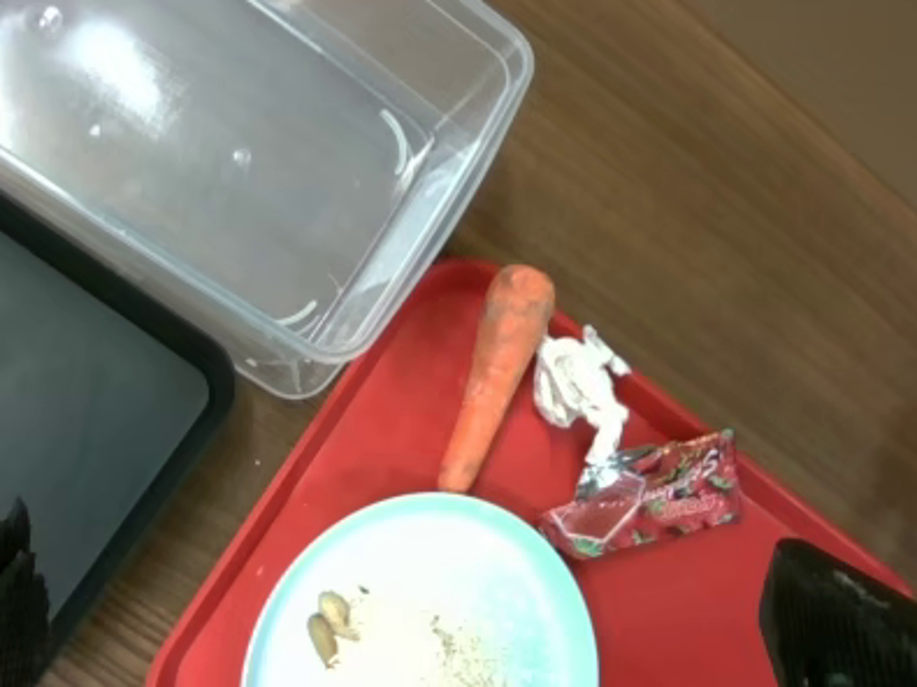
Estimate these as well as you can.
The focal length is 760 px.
As the picture shows it, must the carrot at (x=523, y=295) be moved right or left so that it lines up with the unmoving gripper?
Left

Hey, can you tell whether the plate at (x=439, y=553) is left or right of the gripper in this picture?
Right

As the frame is displayed, does the carrot at (x=523, y=295) sit down or up from the plate at (x=439, y=553)?
Up

